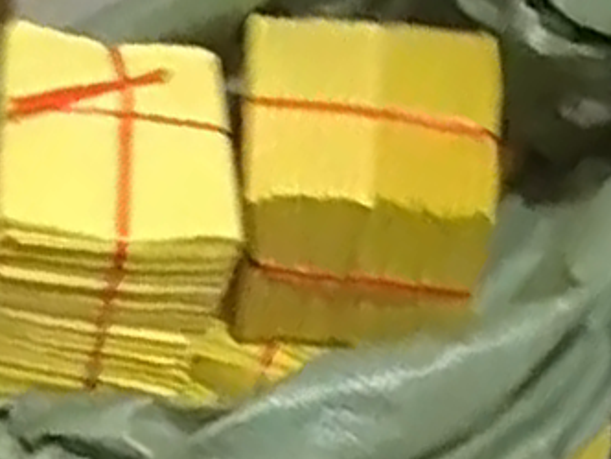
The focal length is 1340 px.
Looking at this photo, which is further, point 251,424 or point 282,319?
point 282,319

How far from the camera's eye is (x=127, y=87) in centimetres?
73.6

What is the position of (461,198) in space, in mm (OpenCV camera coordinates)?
(84, -17, 738)

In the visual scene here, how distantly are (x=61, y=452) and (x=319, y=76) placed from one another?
0.274m

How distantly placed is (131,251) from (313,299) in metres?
0.138

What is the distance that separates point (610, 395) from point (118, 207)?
30.3cm

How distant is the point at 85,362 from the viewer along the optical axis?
721 millimetres

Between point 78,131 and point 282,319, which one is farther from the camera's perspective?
point 282,319

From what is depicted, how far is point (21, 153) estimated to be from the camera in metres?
0.698

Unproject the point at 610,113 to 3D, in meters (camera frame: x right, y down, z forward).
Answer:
(0.187, -0.071, 0.852)

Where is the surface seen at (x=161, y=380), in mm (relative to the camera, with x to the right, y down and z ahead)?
(-79, 83, 733)

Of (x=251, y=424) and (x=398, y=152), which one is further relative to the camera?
(x=398, y=152)

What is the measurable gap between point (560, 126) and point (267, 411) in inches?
12.36

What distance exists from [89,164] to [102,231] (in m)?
0.046

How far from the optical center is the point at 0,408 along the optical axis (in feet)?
2.388

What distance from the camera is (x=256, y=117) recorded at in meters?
0.771

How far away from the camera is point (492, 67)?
2.727 ft

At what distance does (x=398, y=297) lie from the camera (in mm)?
786

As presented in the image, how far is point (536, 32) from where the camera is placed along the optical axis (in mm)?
840

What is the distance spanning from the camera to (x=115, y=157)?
703 mm

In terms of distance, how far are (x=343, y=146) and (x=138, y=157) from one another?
0.125m
